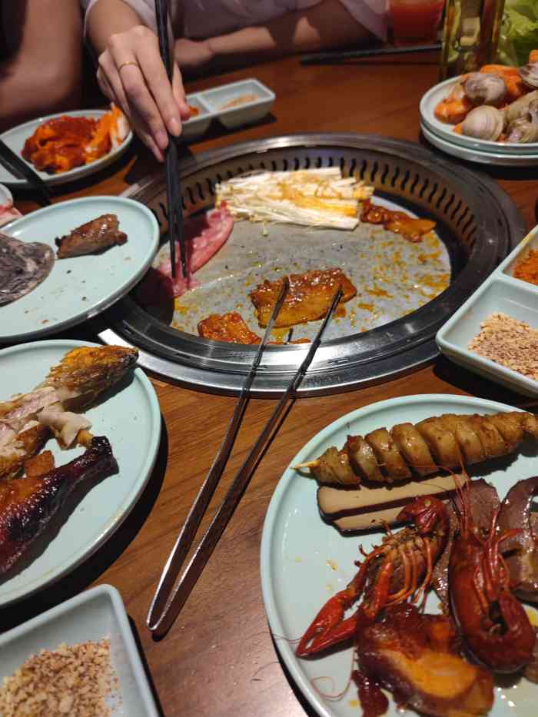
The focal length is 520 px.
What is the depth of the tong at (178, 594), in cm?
32.9
